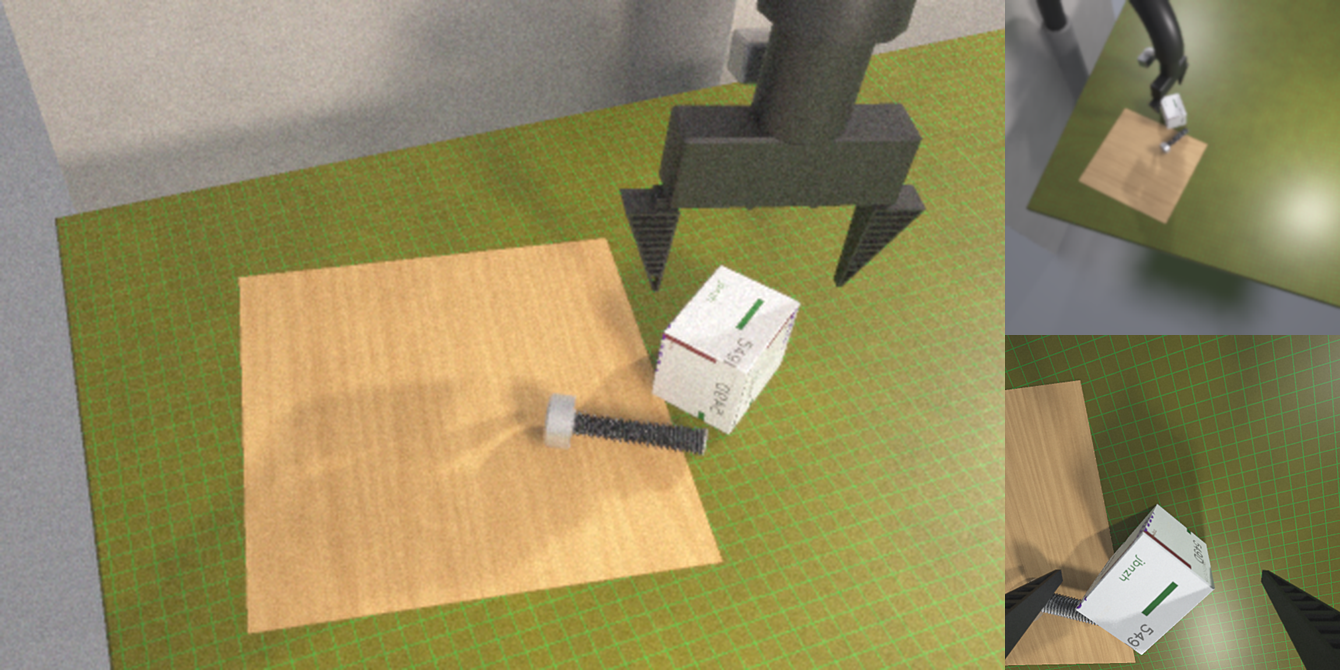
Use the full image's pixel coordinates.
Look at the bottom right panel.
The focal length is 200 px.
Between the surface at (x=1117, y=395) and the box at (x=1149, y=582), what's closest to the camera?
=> box at (x=1149, y=582)
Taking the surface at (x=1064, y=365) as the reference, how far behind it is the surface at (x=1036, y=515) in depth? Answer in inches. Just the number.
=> 1.2
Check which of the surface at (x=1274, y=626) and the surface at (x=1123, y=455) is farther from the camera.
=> surface at (x=1274, y=626)
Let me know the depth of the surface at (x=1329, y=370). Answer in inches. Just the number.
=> 5.0
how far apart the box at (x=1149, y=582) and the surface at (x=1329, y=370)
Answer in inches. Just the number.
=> 6.7
